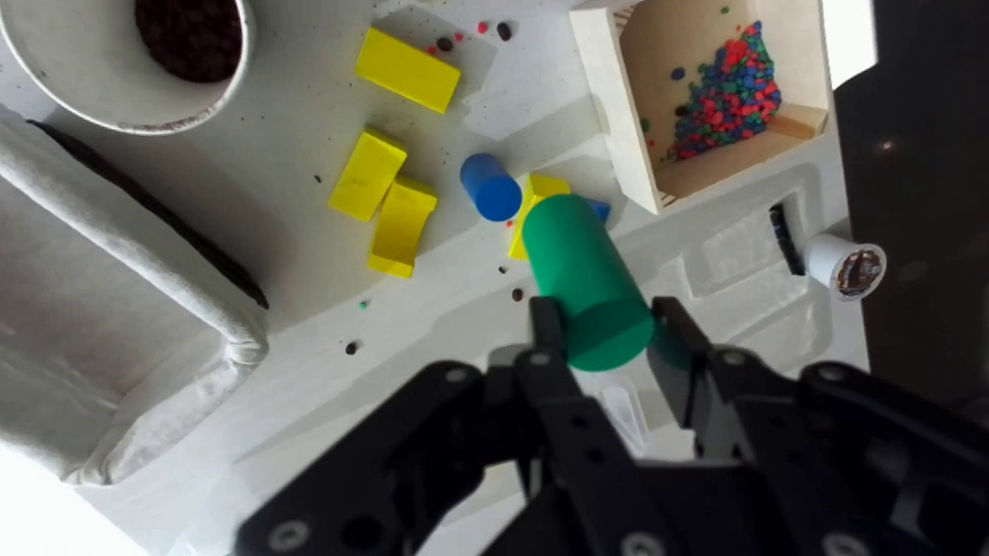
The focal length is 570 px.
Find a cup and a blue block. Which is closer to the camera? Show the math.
Cup: at (93, 54), depth ~ 26.3 cm
Blue block: at (492, 188), depth ~ 33.9 cm
Comparison: 26.3 < 33.9
Closer: cup
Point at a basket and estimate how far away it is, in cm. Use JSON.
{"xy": [132, 232], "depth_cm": 28.6}
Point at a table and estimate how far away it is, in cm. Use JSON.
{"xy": [456, 301], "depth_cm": 42.9}
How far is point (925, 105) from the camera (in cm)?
126.3
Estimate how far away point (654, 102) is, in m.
0.398
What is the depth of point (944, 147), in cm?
131.6
